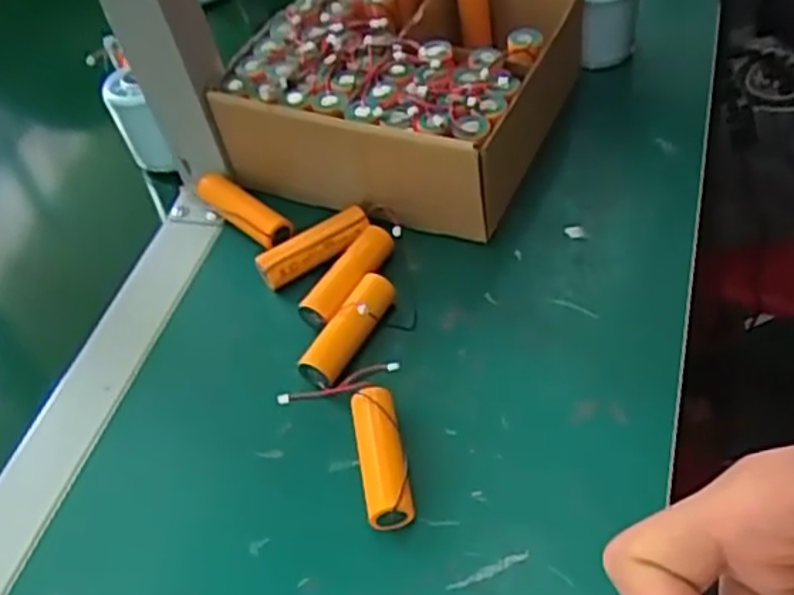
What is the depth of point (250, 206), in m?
0.51
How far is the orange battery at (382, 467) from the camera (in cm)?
40.9
